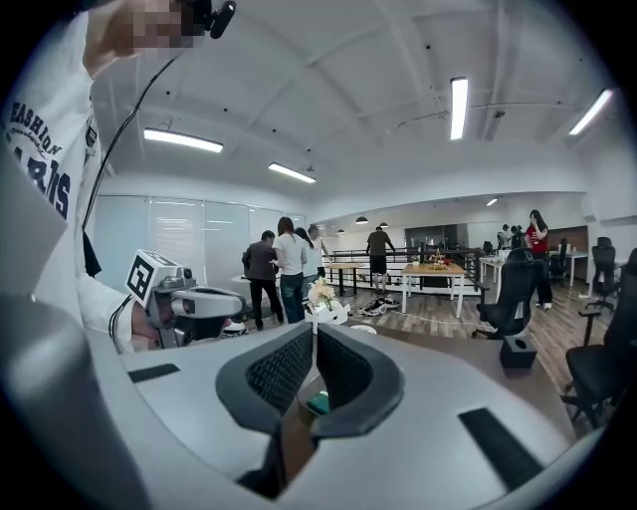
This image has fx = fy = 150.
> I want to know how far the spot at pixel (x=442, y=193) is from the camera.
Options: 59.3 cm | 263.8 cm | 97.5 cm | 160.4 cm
263.8 cm
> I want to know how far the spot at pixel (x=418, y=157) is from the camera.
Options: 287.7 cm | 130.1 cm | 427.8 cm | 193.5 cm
287.7 cm
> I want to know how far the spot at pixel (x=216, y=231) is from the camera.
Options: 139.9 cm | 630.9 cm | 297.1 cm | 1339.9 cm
297.1 cm
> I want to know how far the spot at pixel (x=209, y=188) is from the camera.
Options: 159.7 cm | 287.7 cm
287.7 cm
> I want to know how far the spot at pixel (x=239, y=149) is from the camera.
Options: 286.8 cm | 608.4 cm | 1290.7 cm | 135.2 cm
286.8 cm
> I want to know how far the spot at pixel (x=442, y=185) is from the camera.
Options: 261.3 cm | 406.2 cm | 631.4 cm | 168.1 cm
261.3 cm
